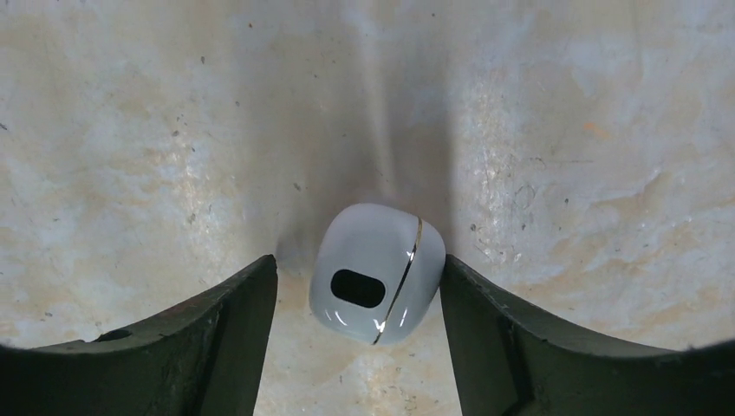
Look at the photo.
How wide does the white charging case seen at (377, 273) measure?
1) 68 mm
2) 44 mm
2)

